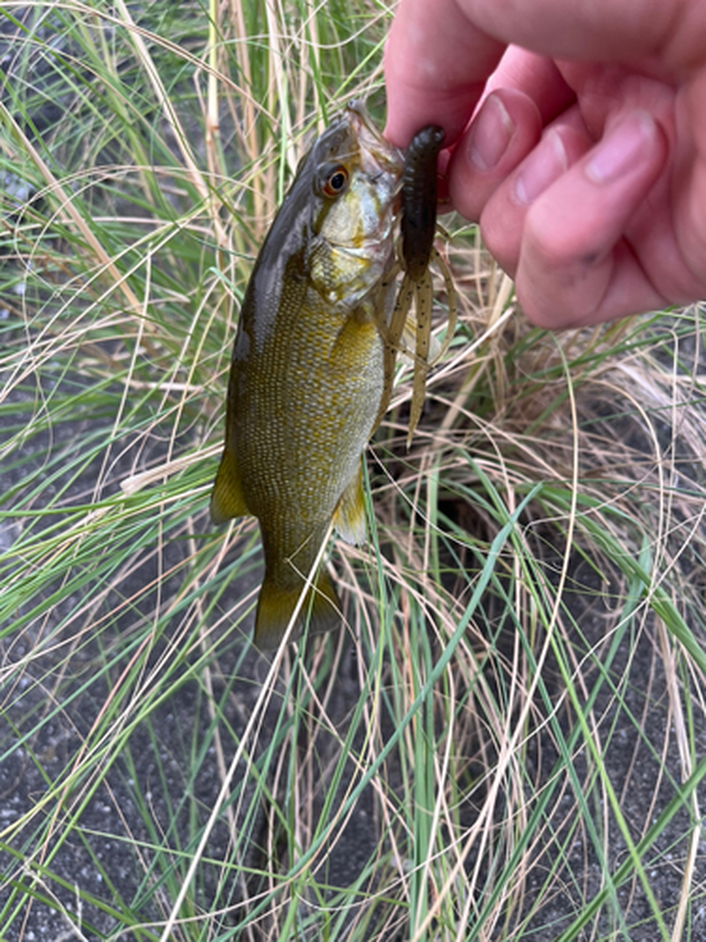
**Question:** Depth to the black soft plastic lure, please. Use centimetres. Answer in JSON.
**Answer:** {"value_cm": 27.6}

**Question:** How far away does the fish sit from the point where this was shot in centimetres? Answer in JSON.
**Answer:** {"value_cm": 29.7}

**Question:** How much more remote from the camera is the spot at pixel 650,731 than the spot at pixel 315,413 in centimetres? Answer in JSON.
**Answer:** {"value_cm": 8.1}

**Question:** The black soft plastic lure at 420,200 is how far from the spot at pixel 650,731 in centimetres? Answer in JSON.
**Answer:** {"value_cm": 21.6}

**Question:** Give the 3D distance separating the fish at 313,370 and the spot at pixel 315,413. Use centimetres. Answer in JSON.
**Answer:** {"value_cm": 1.3}

